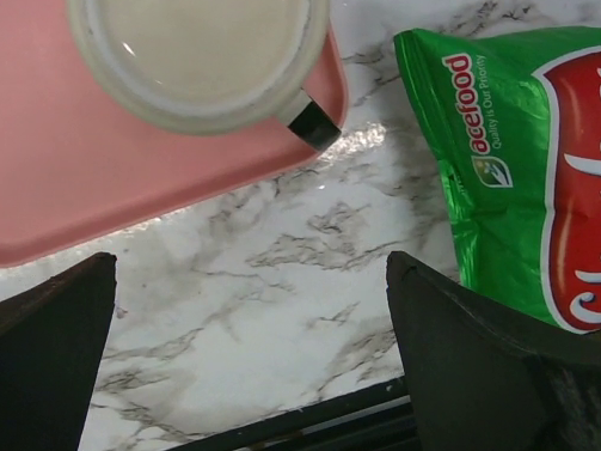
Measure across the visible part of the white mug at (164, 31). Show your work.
Physical span ≈ 7.9 cm
Edges: (71, 31), (326, 31)
Span in pixels = 326 − 71 = 255 px
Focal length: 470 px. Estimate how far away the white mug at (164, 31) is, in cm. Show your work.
Distance from the camera = focal length × physical span / span in pixels = 470 × 7.9 / 255 = 14.6 cm
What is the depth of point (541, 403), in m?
0.064
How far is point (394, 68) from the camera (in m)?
0.242
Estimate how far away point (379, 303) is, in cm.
29.0
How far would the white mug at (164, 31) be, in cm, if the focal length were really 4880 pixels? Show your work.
Distance from the camera = focal length × physical span / span in pixels = 4880 × 7.9 / 255 = 151.2 cm
